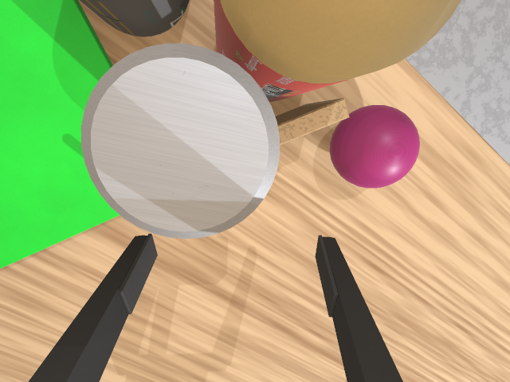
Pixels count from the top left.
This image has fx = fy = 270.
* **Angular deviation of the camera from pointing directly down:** 17 degrees
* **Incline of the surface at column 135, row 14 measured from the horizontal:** 90 degrees
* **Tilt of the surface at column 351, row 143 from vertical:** 33 degrees
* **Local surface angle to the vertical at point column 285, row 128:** 89 degrees
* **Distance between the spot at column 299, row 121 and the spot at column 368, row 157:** 6 cm
